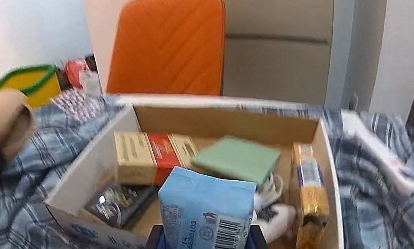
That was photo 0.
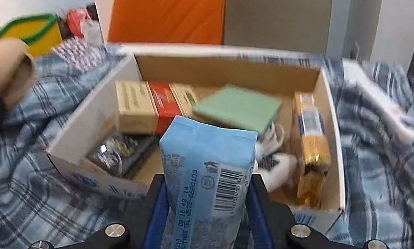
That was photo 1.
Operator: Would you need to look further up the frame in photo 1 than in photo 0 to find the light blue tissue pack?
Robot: yes
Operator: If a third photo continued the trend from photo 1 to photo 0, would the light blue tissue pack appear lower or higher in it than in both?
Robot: lower
